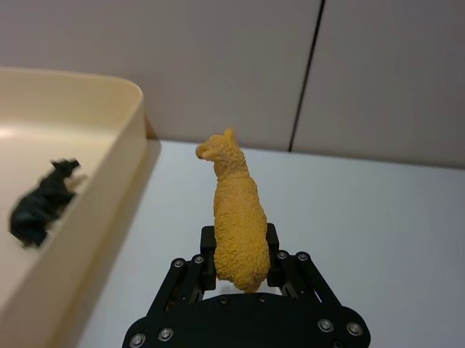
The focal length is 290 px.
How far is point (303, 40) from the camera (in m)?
0.281
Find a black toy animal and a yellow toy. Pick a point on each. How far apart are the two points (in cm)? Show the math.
Black toy animal: at (41, 206), depth ≈ 26.2 cm
Yellow toy: at (241, 253), depth ≈ 14.7 cm
Difference in the image plane ≈ 18.1 cm
Depth difference = 26.2 - 14.7 = 11.5 cm
Straight-line distance = √(difference in the image plane² + depth difference²) = √(18.1² + 11.5²) = 21.4 cm
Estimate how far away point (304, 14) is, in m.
0.264
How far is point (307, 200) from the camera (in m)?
0.319
